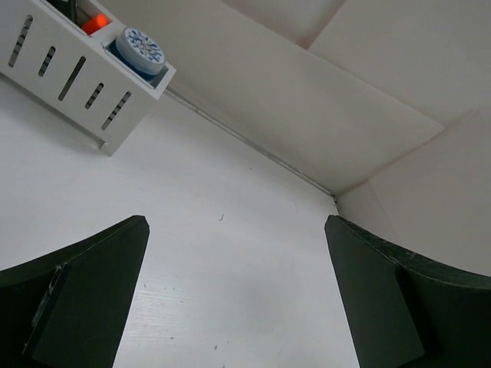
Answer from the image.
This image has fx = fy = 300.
Is the orange-ended marker at (x=100, y=21) still farther away than 0.7 m along the line the tool tip is pointing?
no
Lateral offset direction of the orange-ended marker at (x=100, y=21) relative to the TCP: left or right?
left
